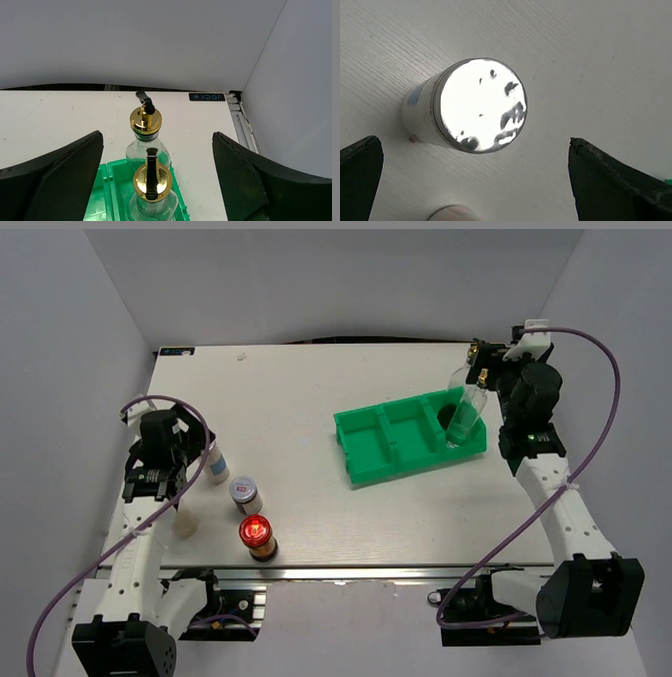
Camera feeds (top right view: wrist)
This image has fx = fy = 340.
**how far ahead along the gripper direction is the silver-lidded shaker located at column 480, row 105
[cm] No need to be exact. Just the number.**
5

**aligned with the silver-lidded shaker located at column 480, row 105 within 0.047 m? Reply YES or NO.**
YES.

